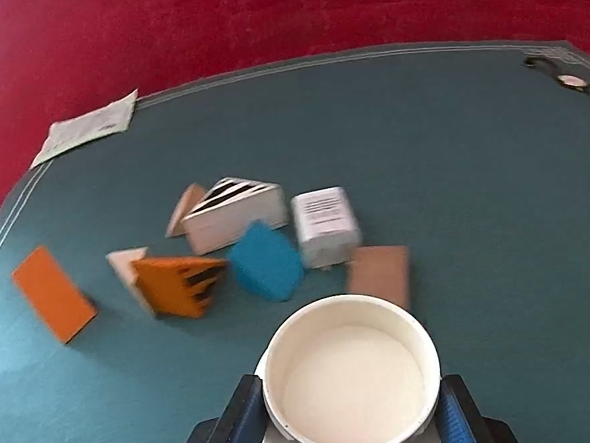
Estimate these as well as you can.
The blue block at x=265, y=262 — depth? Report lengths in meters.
0.208

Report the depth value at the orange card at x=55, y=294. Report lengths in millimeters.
201

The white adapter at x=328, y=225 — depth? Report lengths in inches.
8.4

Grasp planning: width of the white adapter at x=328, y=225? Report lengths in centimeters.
3.3

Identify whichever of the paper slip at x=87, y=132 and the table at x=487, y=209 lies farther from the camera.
paper slip

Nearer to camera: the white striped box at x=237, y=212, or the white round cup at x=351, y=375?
white round cup

